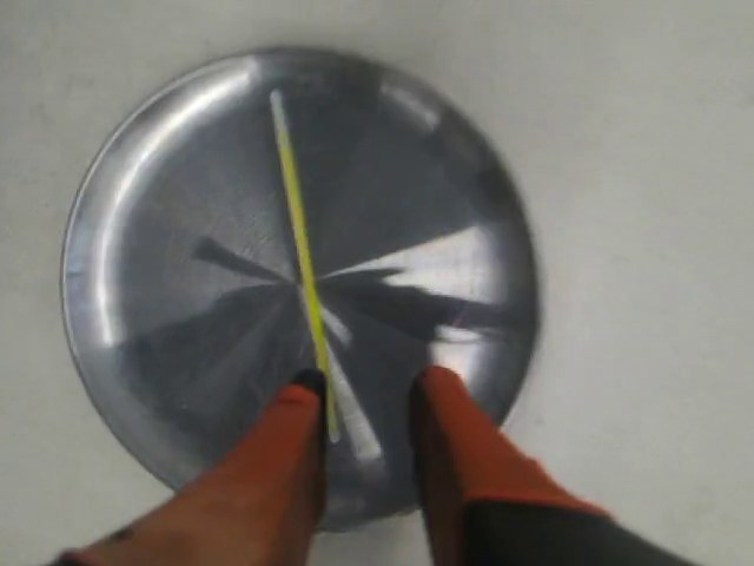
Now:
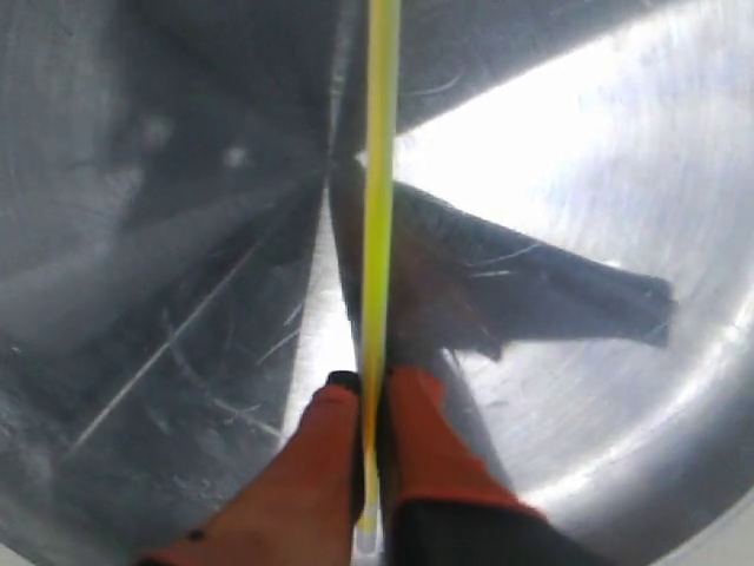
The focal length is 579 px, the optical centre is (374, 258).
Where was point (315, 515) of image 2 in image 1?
on the gripper
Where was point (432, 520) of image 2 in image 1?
on the gripper
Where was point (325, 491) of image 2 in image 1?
on the gripper
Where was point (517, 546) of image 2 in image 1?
on the gripper
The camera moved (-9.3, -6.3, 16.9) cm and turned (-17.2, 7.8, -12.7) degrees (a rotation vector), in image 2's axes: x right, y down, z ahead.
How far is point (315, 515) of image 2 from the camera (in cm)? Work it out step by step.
Same point in image 1: it moves with the camera, so can't triangulate
Estimated depth ≈ 6.8 cm
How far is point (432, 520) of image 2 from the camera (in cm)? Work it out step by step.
Same point in image 1: it moves with the camera, so can't triangulate
Estimated depth ≈ 6.7 cm
